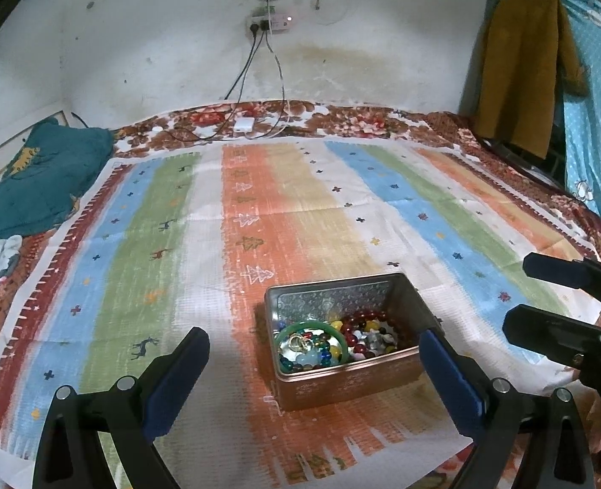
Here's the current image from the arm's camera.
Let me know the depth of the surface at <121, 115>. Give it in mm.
Roughly 855 mm from the viewpoint.
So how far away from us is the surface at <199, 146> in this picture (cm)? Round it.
About 75 cm.
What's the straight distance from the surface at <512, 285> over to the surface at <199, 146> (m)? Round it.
It comes to 0.88 m.
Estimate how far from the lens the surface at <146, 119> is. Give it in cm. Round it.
90 cm, roughly.
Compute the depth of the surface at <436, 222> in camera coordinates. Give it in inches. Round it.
That's 18 in.
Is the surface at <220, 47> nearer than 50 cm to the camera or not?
No.
